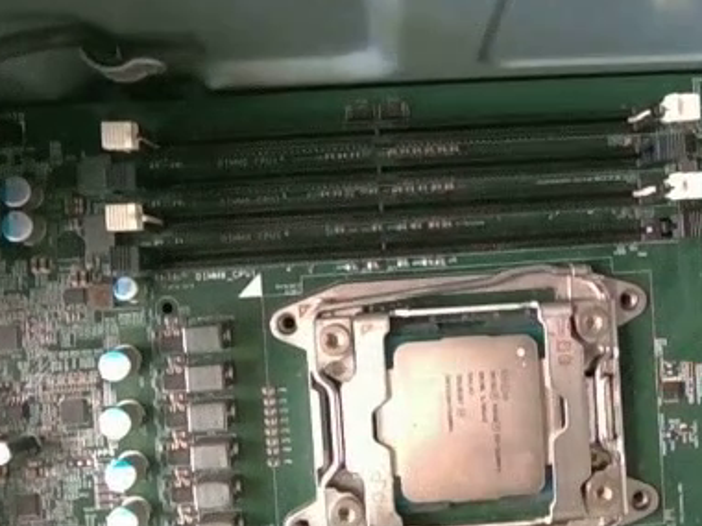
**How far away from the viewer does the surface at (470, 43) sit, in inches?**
6.9 inches

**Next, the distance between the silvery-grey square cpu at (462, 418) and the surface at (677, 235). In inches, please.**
2.9 inches

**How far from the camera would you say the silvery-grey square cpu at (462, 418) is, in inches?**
7.5 inches

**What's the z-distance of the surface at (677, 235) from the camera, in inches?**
7.1 inches

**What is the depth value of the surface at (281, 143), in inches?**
7.9 inches

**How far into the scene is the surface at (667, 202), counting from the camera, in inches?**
7.3 inches

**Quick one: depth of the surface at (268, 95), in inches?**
8.1 inches

